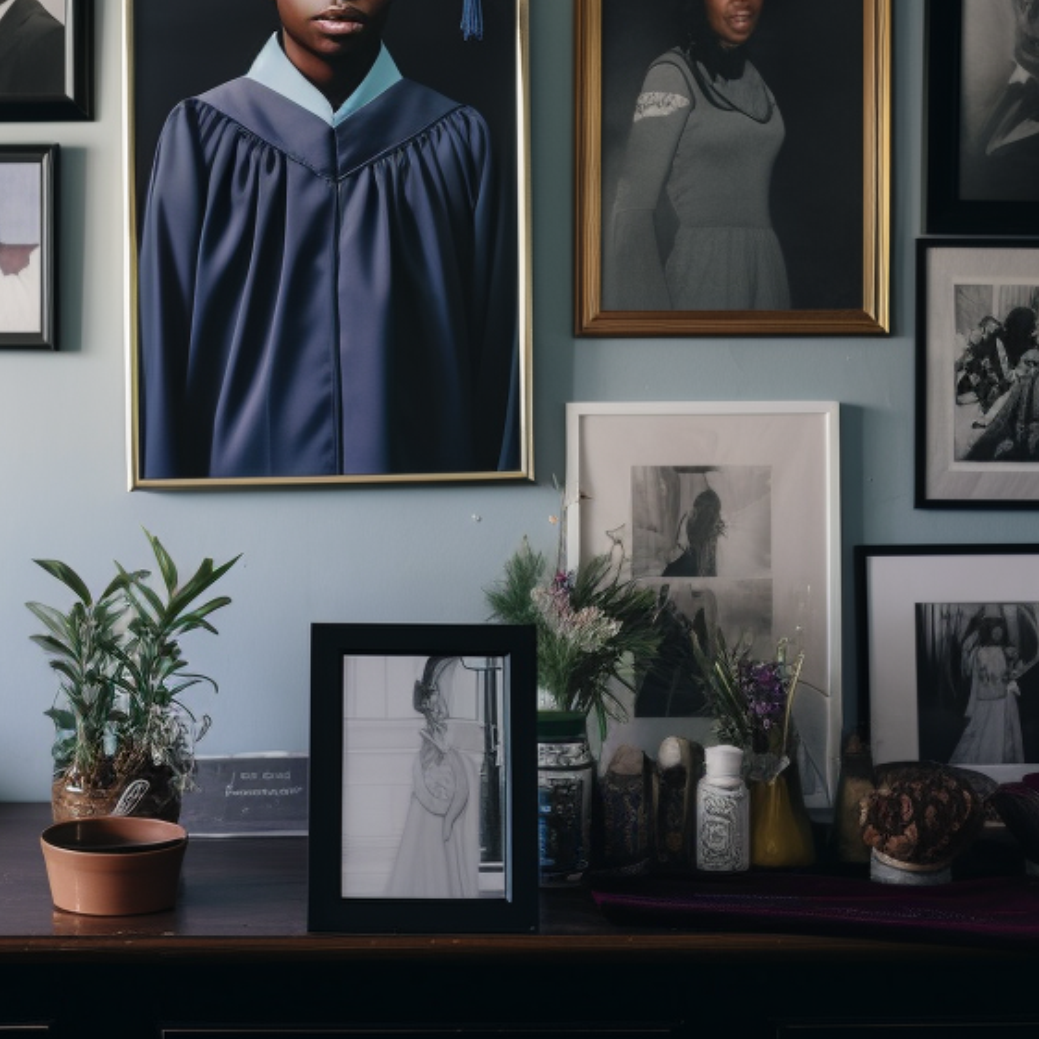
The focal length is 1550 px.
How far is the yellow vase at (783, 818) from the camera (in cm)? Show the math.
Edge pixels: (783, 770), (783, 867)
Physical size ≈ 14.0 cm
Size in pixels = 867 - 770 = 97 px
Distance = focal length · physical size / size in pixels = 1550 · 14.0 / 97 = 223.7 cm
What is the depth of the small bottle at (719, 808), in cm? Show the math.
Edge pixels: (722, 744), (722, 872)
Physical size ≈ 18.1 cm
Size in pixels = 872 - 744 = 128 px
Distance = focal length · physical size / size in pixels = 1550 · 18.1 / 128 = 219.2 cm
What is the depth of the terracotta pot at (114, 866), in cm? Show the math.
Edge pixels: (41, 850), (186, 850)
Physical size ≈ 18.9 cm
Size in pixels = 186 - 41 = 145 px
Distance = focal length · physical size / size in pixels = 1550 · 18.9 / 145 = 202.0 cm
